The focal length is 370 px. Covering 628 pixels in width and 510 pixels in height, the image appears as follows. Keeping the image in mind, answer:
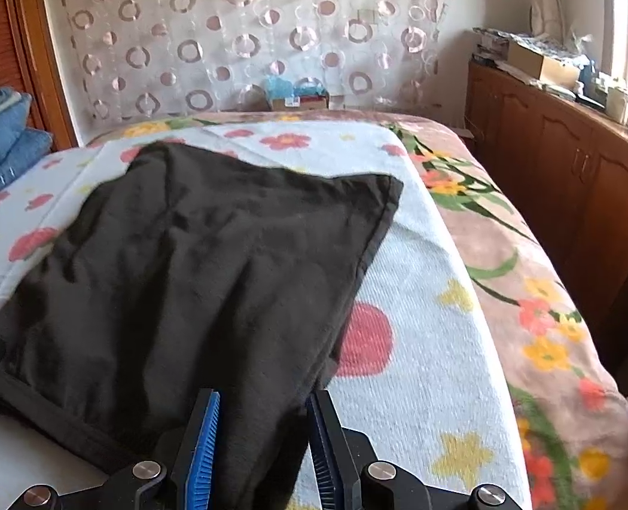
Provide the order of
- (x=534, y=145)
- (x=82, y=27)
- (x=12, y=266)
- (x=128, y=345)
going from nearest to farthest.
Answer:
(x=128, y=345) → (x=12, y=266) → (x=534, y=145) → (x=82, y=27)

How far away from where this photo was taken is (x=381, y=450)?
0.413 ft

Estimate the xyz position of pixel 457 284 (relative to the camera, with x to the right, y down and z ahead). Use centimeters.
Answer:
(8.4, 1.5, 20.6)

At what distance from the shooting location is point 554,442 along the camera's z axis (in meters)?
0.36

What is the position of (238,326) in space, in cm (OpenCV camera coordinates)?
(-3.3, 3.2, 15.9)

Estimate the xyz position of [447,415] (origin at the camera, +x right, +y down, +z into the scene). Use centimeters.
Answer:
(5.8, 6.5, 13.9)

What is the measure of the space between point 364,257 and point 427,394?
88 mm

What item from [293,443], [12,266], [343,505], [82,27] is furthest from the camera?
[82,27]

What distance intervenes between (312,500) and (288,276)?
110 mm

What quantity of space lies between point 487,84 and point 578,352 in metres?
1.74

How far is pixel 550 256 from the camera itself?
133.5 cm

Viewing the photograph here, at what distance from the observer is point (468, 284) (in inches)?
8.11

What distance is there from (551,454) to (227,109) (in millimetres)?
2178

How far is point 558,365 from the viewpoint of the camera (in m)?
0.47

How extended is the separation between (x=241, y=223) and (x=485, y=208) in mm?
779

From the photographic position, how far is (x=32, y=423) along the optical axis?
112 mm

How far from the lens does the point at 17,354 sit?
133 millimetres

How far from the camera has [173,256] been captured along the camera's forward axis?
0.19 m

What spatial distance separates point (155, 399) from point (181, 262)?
8.1 cm

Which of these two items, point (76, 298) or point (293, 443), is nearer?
point (293, 443)

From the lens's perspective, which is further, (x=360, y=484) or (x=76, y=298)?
(x=76, y=298)

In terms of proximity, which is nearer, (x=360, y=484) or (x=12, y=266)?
(x=360, y=484)

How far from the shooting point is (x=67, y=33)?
5.337 ft
